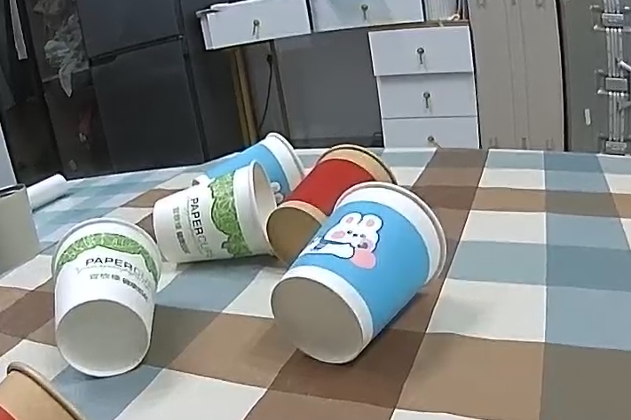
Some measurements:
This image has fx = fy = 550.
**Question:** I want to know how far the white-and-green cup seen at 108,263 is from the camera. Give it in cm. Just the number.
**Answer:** 29.9

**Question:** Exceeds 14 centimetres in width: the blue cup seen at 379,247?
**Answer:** no

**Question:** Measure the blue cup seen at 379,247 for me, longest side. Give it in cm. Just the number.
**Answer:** 10.8

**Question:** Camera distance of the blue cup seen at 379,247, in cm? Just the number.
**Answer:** 27.3

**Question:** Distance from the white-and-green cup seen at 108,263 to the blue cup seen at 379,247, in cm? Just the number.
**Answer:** 15.0

